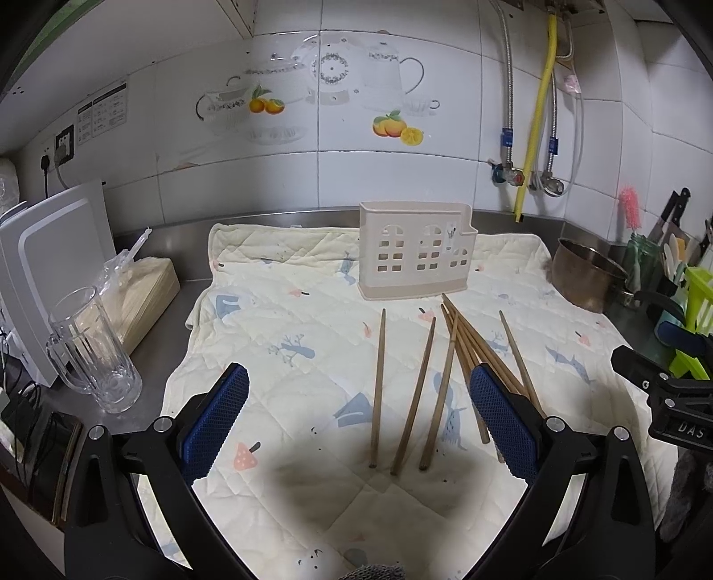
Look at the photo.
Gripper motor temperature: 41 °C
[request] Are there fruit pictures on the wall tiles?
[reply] Yes, the wall tiles have pictures of fruit on them.
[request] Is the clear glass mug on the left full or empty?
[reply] Empty
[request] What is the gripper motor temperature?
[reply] 41 °C
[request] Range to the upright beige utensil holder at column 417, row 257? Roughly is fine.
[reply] Approx. 16 in
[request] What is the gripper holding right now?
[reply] Nothing
